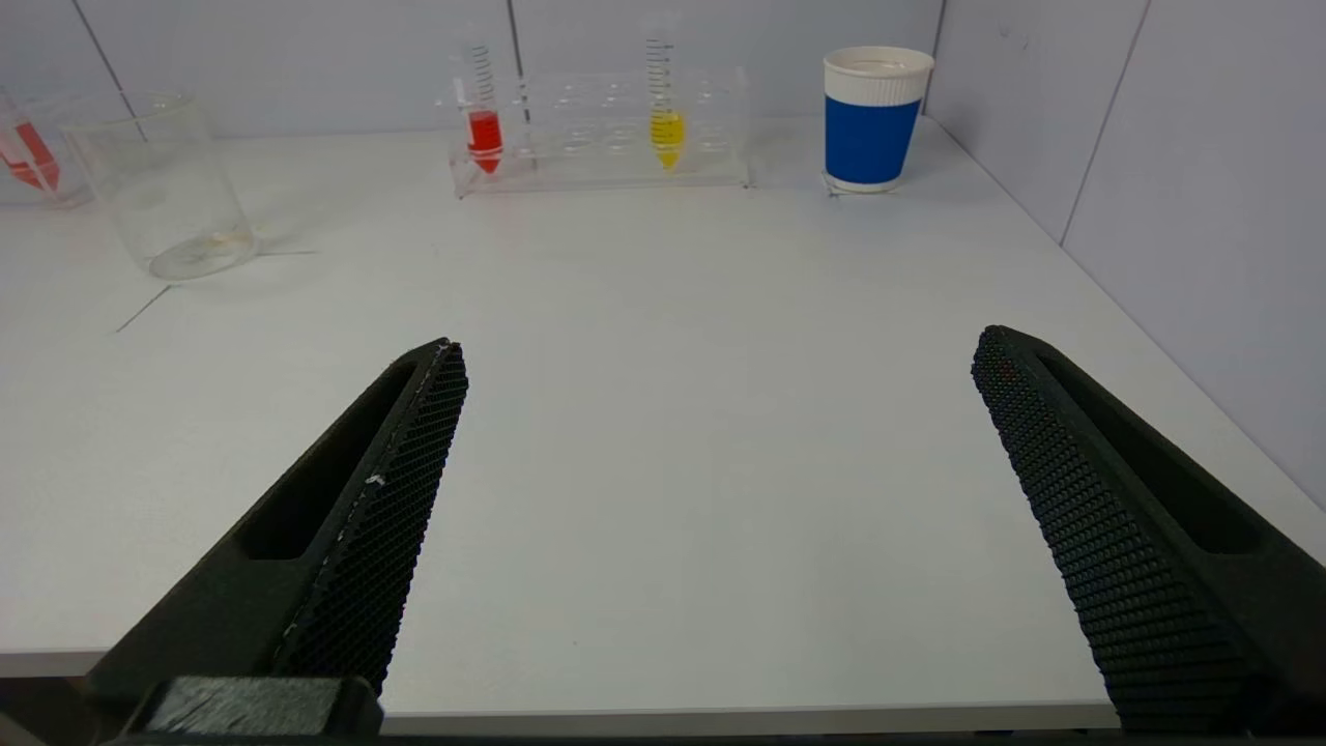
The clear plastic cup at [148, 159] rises 0.104 m from the tabletop.
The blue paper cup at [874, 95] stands 0.091 m high.
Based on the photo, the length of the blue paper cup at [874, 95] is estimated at 0.108 m.
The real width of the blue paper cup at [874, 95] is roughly 0.063 m.
